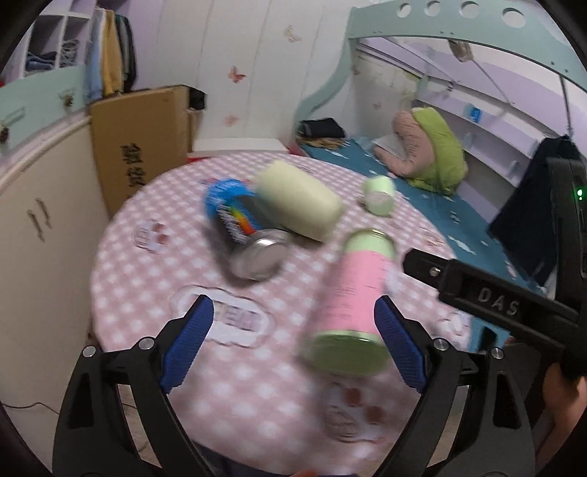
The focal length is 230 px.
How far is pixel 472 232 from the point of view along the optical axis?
104.3cm

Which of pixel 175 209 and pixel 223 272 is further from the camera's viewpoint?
pixel 175 209

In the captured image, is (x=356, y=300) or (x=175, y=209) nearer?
(x=356, y=300)

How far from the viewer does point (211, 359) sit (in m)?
0.158

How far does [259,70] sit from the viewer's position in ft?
4.155

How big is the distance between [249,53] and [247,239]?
161.1cm

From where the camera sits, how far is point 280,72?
4.303 ft

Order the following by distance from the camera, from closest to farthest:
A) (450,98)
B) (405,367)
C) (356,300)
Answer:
1. (405,367)
2. (356,300)
3. (450,98)

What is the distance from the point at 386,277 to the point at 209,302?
13.8 cm

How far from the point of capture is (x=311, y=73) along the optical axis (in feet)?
4.494

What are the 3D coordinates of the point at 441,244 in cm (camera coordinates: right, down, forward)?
(27.1, 1.6, 34.8)

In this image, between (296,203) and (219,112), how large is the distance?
1520mm

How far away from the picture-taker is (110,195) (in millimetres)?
854

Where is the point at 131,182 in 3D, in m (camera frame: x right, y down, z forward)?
(-0.781, -0.260, 0.857)

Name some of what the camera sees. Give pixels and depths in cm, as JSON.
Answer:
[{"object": "small light green cup", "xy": [379, 194], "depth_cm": 35.5}, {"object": "pink checked cloth", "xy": [154, 264], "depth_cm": 21.8}, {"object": "cardboard box", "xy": [143, 139], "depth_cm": 75.3}, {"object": "pale yellow cup", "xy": [299, 200], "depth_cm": 26.1}]

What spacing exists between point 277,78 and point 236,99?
13.52 inches

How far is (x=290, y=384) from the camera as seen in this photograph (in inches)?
6.05

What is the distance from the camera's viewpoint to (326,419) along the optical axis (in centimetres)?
13.2
